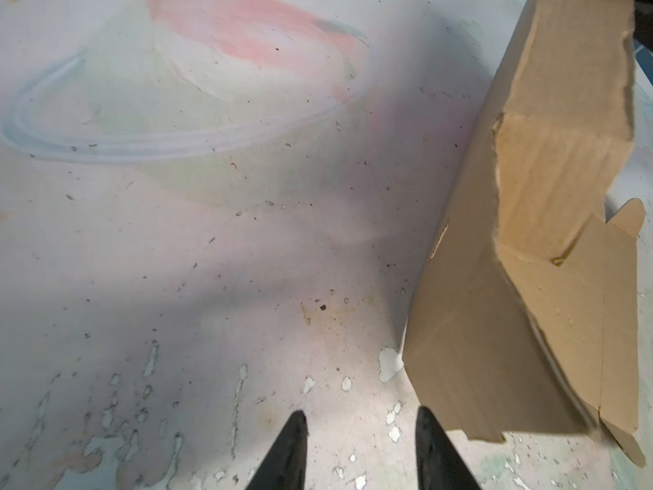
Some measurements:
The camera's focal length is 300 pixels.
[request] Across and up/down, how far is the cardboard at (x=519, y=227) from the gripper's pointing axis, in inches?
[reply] 2.2 inches to the right, 1.9 inches up
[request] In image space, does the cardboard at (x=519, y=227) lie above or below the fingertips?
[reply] above
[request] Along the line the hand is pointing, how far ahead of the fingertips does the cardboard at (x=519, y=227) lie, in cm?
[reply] 3.0 centimeters
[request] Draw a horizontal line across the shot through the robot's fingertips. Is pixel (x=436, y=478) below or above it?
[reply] below
